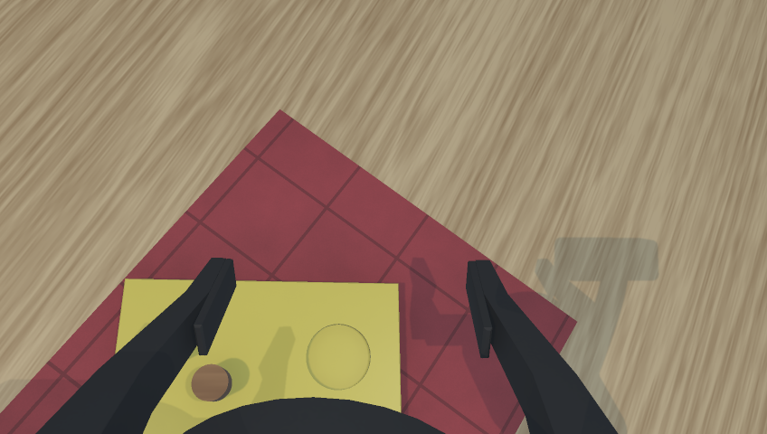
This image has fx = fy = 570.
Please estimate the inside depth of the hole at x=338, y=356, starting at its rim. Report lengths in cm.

0.3

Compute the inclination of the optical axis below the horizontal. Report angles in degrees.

70

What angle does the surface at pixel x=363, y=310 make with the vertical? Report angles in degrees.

90

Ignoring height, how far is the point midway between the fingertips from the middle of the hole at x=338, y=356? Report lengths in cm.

1.3

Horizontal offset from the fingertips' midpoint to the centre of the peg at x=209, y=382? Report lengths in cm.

6.3

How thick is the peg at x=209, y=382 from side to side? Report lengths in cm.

1.9

